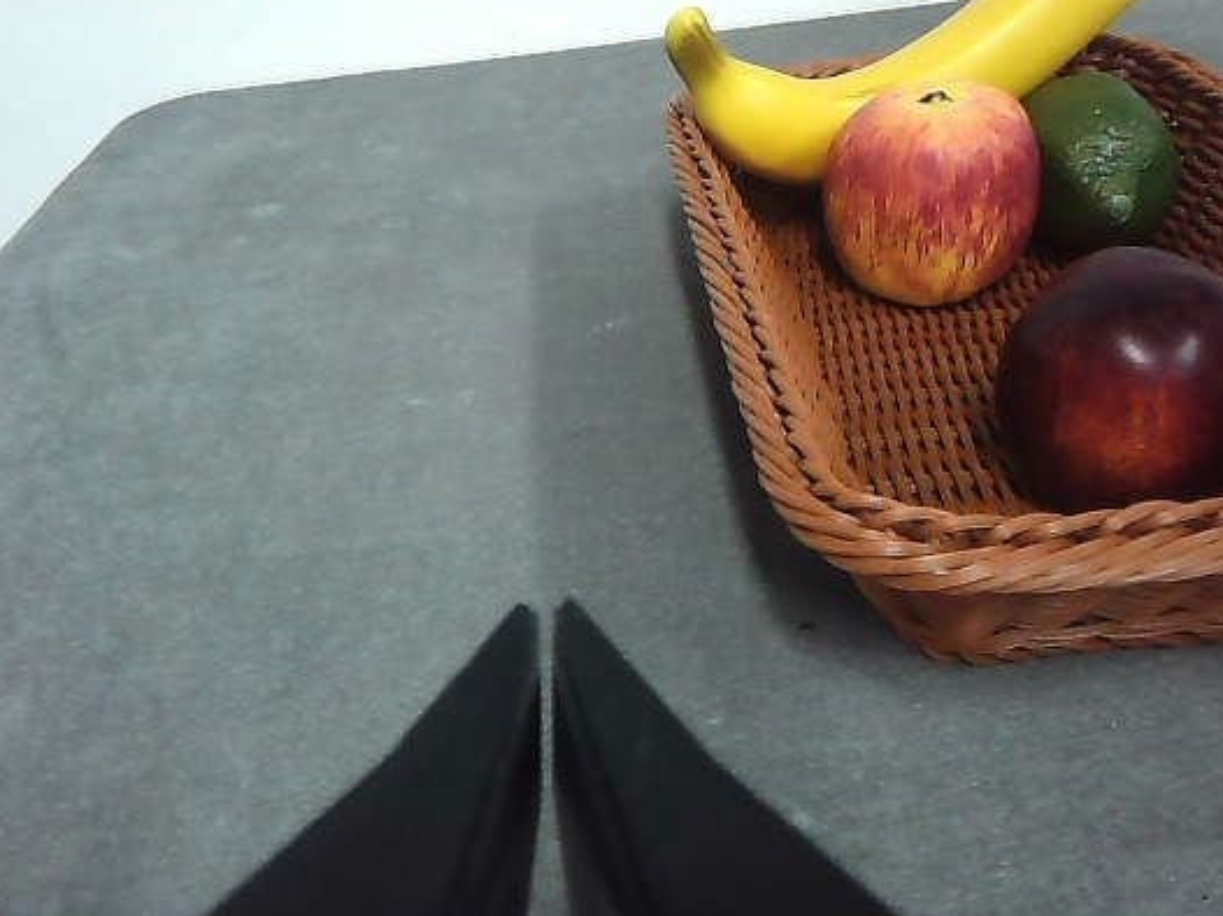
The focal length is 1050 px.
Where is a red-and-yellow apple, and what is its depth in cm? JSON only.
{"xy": [931, 191], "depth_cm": 33.2}
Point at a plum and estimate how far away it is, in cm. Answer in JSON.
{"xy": [1133, 377], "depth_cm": 24.6}
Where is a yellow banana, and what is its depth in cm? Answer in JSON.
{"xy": [926, 43], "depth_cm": 39.8}
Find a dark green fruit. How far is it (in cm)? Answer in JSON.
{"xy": [1105, 154], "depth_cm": 35.1}
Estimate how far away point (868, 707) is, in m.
0.248
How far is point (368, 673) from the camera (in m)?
0.273
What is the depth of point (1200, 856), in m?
0.210
